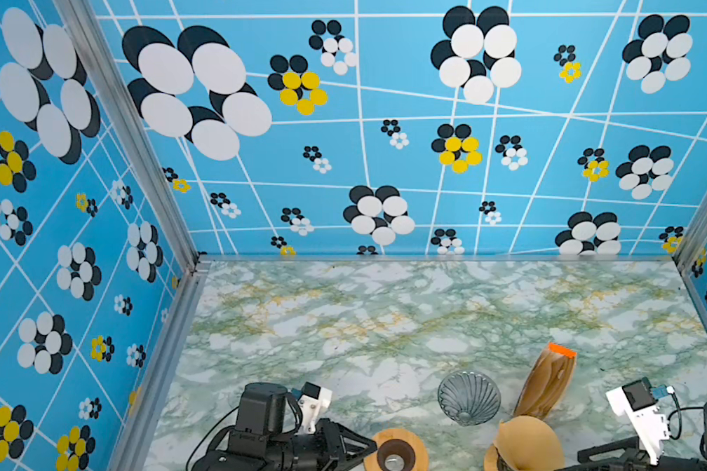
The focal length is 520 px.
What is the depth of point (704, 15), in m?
0.853
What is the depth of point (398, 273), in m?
1.211
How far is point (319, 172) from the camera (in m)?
1.097
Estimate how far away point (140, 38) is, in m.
0.880
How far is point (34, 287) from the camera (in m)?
0.763
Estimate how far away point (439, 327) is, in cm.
110.1
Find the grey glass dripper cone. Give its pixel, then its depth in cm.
(466, 397), 95.2 cm
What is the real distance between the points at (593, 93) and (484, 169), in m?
0.250
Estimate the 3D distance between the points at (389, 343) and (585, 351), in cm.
40.3
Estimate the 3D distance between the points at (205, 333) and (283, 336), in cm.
16.8
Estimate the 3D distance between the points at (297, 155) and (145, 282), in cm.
42.0
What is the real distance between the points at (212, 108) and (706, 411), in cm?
94.3
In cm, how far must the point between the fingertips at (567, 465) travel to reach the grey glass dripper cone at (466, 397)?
31.9
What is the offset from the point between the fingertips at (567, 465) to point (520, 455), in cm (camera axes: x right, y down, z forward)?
-2.8, 2.8, 14.1
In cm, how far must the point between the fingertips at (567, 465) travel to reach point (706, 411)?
18.4
